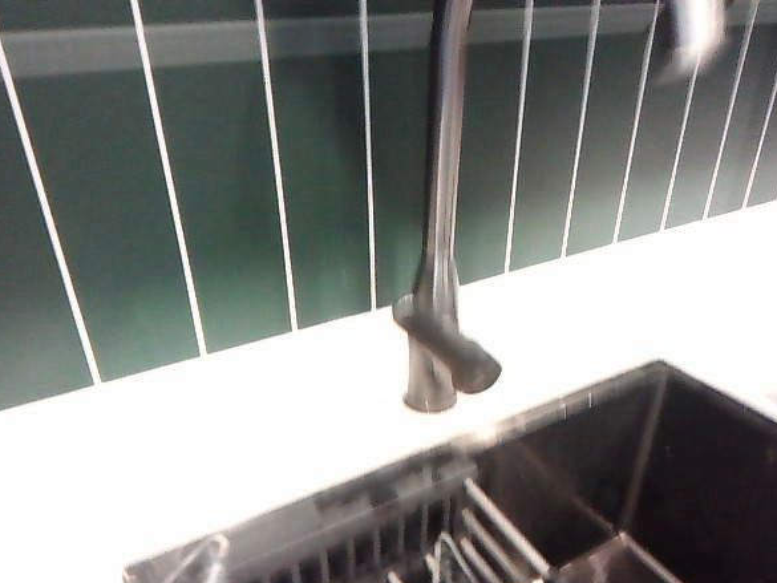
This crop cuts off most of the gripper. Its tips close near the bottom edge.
In this image, how far are the gripper's fingertips from the faucet seen at (449, 364)? Answer: 32.7 cm
